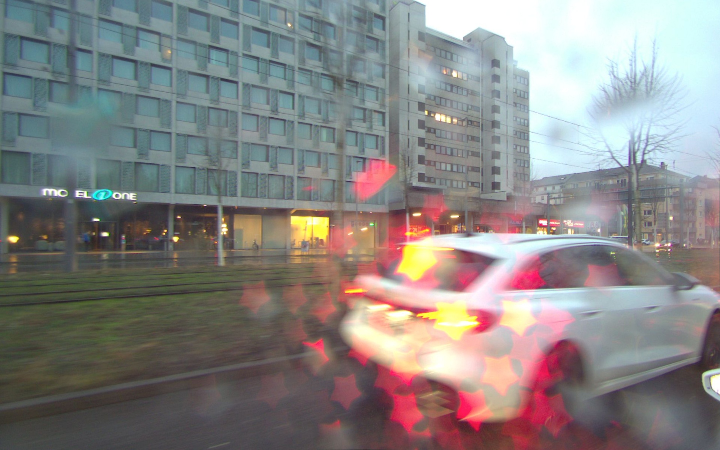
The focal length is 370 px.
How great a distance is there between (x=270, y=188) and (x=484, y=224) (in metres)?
25.5

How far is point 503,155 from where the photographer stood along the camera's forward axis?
6998 cm

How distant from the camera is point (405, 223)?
807 inches

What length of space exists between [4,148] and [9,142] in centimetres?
61

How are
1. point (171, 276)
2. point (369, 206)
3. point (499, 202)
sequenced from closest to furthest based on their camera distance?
point (171, 276) → point (369, 206) → point (499, 202)

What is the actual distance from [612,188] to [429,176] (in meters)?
27.1

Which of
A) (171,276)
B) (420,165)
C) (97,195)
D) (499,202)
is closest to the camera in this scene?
(171,276)

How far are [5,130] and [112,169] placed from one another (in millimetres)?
7008

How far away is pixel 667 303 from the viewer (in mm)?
3565

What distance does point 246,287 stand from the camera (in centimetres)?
821

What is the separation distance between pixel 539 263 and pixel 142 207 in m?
37.7

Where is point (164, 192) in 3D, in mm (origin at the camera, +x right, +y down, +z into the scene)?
(-17522, -2956, 32625)

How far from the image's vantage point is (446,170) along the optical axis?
65.8 m

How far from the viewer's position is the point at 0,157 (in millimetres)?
27501

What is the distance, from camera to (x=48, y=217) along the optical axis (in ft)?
225

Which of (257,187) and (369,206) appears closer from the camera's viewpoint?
(257,187)

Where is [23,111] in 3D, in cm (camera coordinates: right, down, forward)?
(-2596, -849, 2821)

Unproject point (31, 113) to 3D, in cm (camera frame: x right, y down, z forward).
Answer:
(-2540, -842, 2831)

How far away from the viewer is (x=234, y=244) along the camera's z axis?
36730 millimetres

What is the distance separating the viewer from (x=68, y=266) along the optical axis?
1284 cm

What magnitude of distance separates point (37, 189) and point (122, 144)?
6729 mm

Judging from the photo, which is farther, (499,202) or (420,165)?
(420,165)

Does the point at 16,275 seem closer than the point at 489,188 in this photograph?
Yes
